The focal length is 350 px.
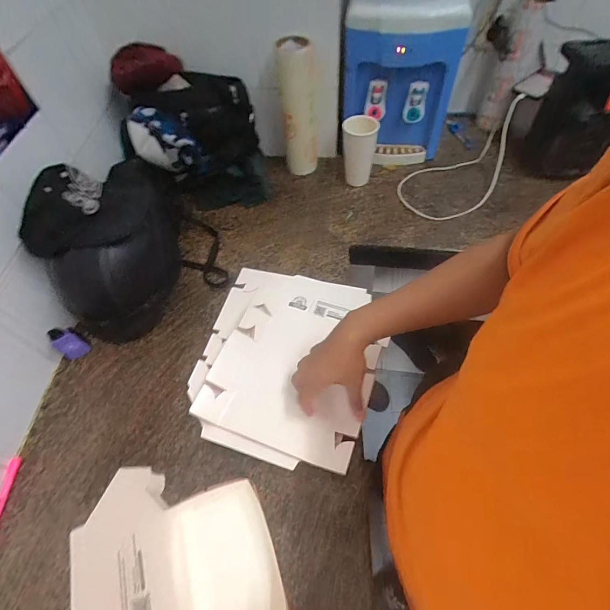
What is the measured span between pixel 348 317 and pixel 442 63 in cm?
69.3

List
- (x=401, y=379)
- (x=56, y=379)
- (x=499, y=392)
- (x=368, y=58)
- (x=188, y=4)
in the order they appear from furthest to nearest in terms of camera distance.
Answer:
(x=401, y=379)
(x=188, y=4)
(x=368, y=58)
(x=56, y=379)
(x=499, y=392)

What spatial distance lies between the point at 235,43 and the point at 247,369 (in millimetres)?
941

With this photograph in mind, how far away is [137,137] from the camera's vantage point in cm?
81.6

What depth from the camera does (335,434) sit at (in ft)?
1.849

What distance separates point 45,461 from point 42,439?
44 mm

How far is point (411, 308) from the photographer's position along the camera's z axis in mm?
475

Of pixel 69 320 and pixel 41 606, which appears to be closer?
pixel 41 606

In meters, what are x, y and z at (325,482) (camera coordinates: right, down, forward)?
(0.033, 0.293, 0.575)

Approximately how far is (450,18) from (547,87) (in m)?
0.391

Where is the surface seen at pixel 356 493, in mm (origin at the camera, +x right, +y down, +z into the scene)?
(83, 305, 562)

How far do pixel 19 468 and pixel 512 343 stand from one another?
773mm

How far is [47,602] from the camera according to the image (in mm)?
504

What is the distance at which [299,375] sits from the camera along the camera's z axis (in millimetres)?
557

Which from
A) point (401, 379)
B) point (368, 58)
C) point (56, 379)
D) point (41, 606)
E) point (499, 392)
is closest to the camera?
point (499, 392)

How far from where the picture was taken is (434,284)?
0.463 meters

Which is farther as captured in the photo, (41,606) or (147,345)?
(147,345)

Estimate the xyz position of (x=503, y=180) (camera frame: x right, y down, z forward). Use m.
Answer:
(0.531, -0.335, 0.936)

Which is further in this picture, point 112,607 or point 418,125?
point 418,125

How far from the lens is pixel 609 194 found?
21.1 cm

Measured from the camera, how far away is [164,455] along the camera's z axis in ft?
1.995

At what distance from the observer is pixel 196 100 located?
87.1 cm

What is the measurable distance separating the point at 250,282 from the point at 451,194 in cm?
58.6
